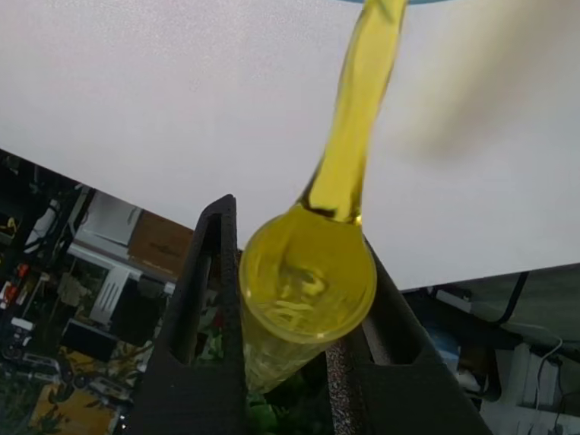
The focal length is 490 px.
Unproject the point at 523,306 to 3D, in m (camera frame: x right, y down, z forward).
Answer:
(1.072, 0.413, 2.388)

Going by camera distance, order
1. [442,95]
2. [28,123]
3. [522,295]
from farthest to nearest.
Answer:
[522,295], [28,123], [442,95]

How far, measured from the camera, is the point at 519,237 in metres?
0.272

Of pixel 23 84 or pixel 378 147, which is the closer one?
pixel 378 147

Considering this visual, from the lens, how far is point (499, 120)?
0.190 metres

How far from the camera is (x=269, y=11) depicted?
174 mm

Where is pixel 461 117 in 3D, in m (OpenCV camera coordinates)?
(0.064, -0.038, 0.195)

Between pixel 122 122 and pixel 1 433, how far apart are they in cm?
352.6

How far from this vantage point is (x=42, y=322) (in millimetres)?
2478

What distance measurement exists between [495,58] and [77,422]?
3.600 m

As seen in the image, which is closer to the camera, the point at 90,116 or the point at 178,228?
the point at 90,116

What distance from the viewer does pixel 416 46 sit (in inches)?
6.64

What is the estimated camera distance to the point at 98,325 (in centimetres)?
259.9

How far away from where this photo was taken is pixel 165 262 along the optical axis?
93.51 inches

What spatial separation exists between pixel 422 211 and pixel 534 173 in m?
0.072

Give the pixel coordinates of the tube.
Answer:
[354, 114]

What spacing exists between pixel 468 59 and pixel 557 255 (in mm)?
158

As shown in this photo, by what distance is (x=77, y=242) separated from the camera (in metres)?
2.565
